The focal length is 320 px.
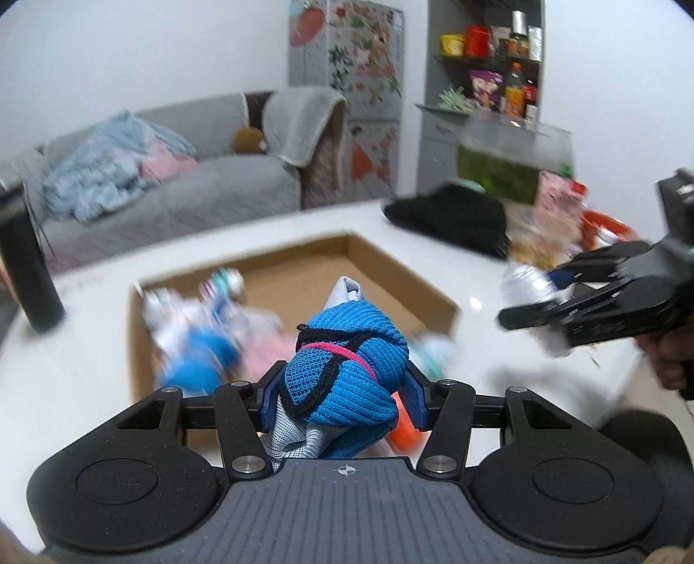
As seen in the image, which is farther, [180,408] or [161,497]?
[180,408]

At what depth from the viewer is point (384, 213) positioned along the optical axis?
599mm

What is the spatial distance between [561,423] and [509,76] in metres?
1.487

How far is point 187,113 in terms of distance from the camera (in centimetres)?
130.9

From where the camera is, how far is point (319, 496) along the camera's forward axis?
0.165 ft

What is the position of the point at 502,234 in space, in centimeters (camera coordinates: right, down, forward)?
(26.4, -9.6, 49.2)

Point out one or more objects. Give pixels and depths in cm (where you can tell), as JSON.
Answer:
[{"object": "clear bag", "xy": [524, 281]}, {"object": "shallow cardboard tray", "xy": [304, 269], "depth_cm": 45.4}]

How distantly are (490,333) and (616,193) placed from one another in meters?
1.020

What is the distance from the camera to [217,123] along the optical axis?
1.400 metres

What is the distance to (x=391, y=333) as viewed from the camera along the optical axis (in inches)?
5.28

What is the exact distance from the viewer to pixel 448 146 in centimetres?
138.8

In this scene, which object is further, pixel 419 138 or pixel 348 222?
pixel 419 138

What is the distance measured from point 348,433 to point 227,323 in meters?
0.203

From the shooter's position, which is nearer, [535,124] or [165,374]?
[165,374]

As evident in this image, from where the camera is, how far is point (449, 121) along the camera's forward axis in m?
1.319

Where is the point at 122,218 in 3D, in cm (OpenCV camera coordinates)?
(-80.1, -26.7, 94.4)

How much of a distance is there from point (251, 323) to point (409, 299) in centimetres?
18.5

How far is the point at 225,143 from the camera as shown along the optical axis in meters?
1.458
